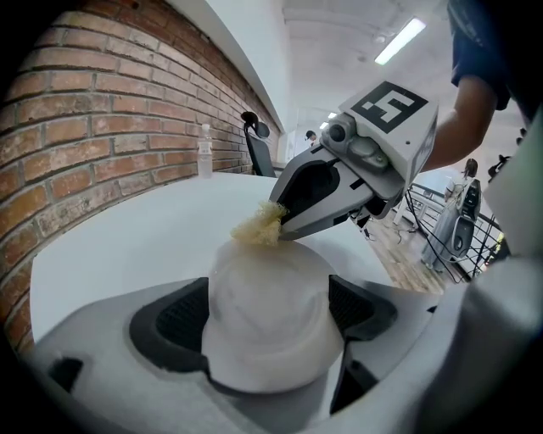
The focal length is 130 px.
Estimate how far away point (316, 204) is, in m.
0.13
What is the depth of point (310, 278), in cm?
12.2
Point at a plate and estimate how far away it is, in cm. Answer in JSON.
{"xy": [267, 317], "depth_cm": 9.0}
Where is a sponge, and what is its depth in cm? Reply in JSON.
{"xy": [257, 226], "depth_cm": 12.9}
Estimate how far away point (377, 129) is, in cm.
9.3
